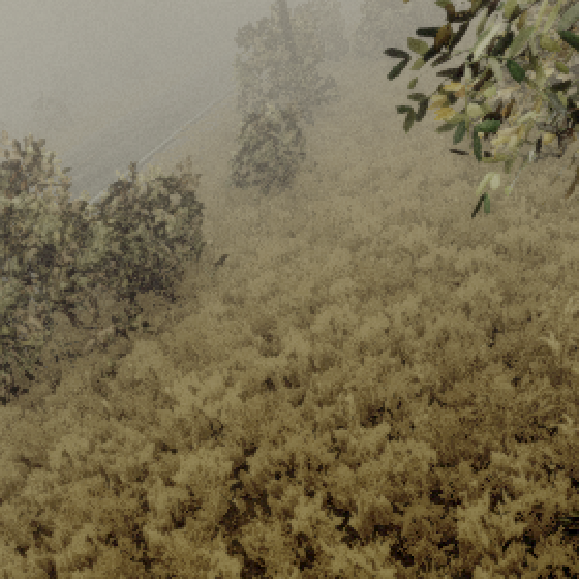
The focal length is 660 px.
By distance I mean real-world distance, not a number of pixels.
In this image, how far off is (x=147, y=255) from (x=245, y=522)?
604cm

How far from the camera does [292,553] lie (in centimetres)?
577

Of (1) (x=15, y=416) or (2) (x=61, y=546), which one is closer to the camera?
(2) (x=61, y=546)

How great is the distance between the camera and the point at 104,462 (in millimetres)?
7587

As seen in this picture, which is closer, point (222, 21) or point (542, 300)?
point (542, 300)

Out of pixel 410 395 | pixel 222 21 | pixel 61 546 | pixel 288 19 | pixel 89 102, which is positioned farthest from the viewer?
pixel 222 21

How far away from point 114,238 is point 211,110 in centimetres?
2311

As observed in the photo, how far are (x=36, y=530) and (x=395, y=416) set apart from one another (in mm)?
4353

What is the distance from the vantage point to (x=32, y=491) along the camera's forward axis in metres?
7.57

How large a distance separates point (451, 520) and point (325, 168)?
11.6 m

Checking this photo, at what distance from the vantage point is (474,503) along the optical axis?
5.99m

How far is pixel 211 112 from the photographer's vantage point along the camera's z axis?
30832mm

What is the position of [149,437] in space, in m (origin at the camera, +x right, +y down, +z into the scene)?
(-1.78, 1.89, 8.10)

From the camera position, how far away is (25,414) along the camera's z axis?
925cm

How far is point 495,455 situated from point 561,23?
173 inches

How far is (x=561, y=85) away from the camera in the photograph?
335 cm

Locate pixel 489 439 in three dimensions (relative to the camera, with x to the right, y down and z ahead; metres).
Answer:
(1.93, 1.51, 6.77)

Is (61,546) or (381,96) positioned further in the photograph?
(381,96)

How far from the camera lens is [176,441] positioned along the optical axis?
8.01 metres

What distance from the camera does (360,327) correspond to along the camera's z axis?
8975 millimetres

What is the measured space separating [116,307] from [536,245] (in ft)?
23.9

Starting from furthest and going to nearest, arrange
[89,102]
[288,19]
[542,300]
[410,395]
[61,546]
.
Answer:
[89,102]
[288,19]
[542,300]
[410,395]
[61,546]
